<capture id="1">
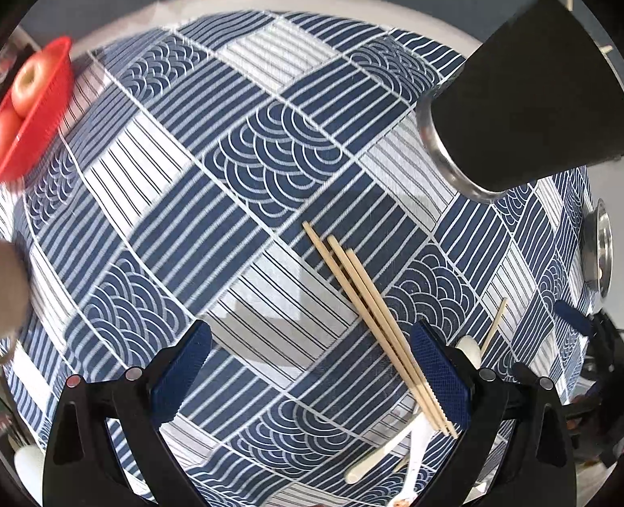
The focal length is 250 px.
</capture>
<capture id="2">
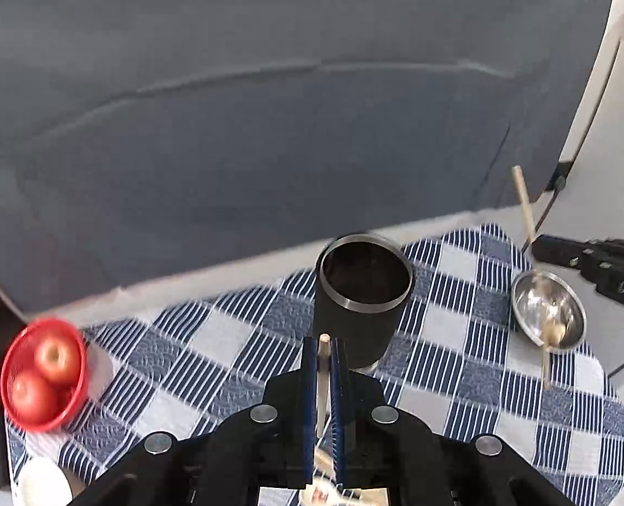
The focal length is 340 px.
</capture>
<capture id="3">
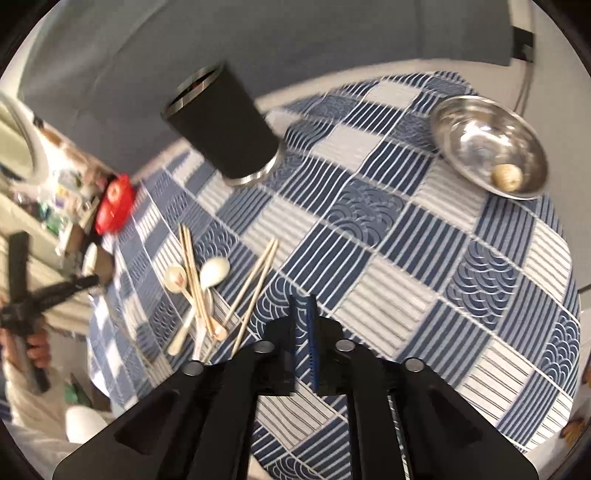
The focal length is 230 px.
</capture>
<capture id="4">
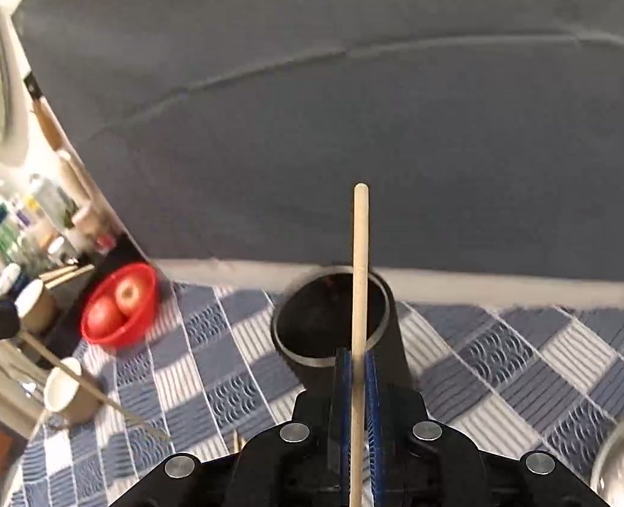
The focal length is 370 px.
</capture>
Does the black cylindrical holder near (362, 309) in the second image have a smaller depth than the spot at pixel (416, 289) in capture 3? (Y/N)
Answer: N
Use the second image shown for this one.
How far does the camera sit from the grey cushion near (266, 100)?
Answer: 36.7 cm
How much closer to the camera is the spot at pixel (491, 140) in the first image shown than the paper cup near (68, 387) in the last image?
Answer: 34.9 cm
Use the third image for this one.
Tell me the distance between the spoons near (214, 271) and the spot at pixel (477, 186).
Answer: 33.8 cm
